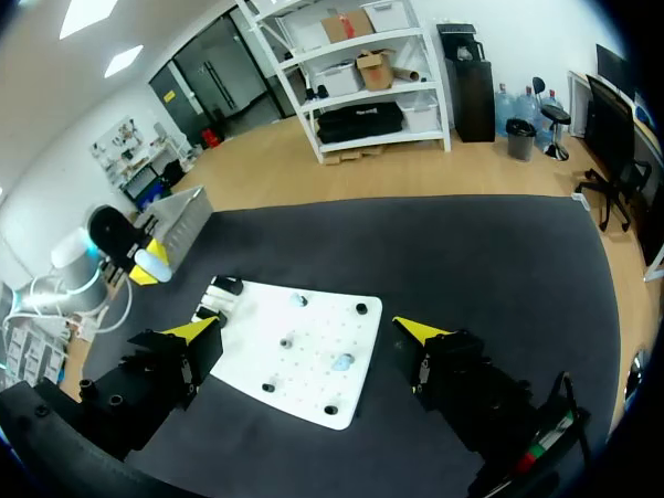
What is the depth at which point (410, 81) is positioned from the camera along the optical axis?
1.346m

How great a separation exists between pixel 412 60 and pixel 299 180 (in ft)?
4.988

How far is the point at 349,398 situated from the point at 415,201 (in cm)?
30.5

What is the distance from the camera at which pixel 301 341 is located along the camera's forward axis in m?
0.270

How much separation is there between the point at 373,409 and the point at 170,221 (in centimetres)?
79.6

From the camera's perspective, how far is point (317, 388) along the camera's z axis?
8.93 inches

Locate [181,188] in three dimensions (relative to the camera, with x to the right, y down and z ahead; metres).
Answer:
(-2.597, -1.047, 3.366)

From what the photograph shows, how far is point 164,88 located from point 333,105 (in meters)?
4.432

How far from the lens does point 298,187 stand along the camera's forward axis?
197.6cm

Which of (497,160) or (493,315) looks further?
(497,160)

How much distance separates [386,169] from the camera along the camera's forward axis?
5.664 ft

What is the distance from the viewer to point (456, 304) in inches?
9.55

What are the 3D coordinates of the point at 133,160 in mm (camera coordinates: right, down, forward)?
(-4194, -1859, 3359)

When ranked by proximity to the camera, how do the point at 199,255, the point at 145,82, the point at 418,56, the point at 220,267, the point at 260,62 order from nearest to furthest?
the point at 220,267, the point at 199,255, the point at 418,56, the point at 260,62, the point at 145,82

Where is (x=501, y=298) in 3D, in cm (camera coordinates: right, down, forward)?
(20.4, 6.1, 22.3)

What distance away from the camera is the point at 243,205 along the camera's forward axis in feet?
6.901

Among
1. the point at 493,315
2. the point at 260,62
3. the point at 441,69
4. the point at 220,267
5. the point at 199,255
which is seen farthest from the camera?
the point at 260,62

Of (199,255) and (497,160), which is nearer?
(199,255)

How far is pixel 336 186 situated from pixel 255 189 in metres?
0.923

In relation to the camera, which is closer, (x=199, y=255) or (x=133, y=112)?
(x=199, y=255)

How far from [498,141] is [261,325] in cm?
220.6

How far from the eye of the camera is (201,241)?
501 millimetres

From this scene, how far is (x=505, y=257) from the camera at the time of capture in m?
0.250
